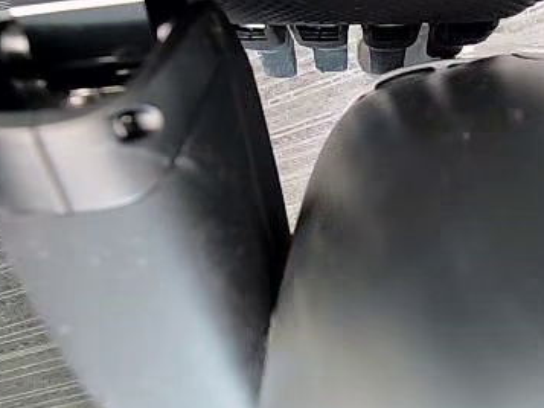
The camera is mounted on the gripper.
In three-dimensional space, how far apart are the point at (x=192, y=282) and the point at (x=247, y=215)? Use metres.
It comes to 0.011m.
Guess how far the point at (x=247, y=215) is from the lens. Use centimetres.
Depth: 6.3cm.
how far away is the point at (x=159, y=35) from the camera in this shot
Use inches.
Depth: 2.2in.
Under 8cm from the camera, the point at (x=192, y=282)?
Yep
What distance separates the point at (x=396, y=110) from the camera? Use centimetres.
8.5cm or so.
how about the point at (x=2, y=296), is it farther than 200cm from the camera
Nope
